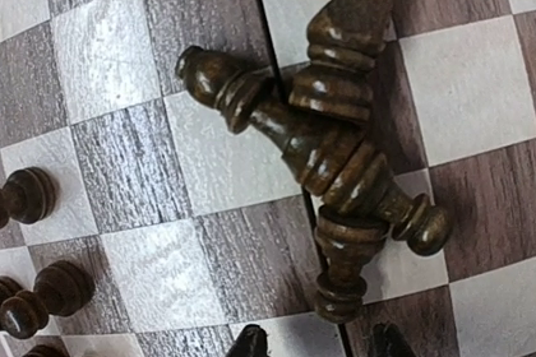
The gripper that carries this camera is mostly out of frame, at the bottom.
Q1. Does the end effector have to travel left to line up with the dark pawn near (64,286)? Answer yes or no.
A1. yes

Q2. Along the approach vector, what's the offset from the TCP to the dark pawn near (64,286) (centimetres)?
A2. 0.9cm

